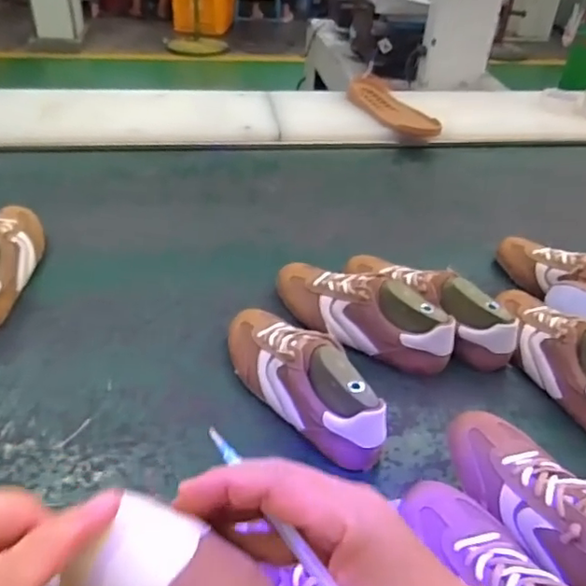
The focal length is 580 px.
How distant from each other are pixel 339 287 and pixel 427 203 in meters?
0.479

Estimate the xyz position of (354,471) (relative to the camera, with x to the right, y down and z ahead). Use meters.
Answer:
(0.064, 0.188, 0.607)

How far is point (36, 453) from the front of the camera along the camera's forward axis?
605mm

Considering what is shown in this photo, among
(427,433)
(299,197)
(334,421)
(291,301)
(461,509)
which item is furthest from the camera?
(299,197)

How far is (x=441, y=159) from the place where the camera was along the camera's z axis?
1.189 meters

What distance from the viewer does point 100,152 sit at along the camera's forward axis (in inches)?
47.67

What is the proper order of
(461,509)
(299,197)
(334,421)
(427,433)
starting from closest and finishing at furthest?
1. (461,509)
2. (334,421)
3. (427,433)
4. (299,197)

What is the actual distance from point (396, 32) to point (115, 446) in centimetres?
138.7

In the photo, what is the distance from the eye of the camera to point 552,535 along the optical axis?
446 mm

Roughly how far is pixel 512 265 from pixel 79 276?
0.669 meters

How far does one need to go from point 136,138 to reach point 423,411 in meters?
0.878

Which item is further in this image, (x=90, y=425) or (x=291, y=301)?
(x=291, y=301)

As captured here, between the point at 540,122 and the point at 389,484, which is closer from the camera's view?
the point at 389,484

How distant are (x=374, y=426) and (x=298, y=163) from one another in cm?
75.8

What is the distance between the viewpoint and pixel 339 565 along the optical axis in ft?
0.793

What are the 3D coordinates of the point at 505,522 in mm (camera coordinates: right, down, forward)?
(180, 194, 487)

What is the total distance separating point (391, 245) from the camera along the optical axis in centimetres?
104.7

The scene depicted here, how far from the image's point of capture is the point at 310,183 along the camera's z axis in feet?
3.907

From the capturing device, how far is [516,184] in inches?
43.29

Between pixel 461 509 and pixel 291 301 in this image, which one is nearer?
pixel 461 509

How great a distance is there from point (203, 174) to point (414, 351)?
23.26 inches

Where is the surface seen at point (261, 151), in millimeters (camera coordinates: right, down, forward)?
(-67, -304, 1239)

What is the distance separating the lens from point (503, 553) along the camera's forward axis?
43.7cm
